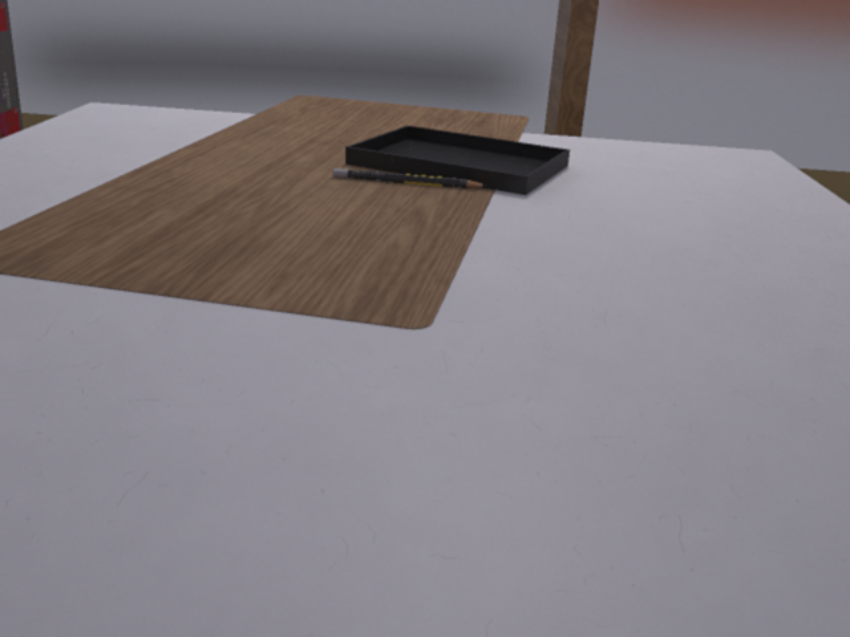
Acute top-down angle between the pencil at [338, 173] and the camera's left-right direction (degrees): 6 degrees
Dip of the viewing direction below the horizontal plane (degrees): 23 degrees
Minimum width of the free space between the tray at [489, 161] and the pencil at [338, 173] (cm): 0.5 centimeters
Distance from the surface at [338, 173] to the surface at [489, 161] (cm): 15.0 centimeters
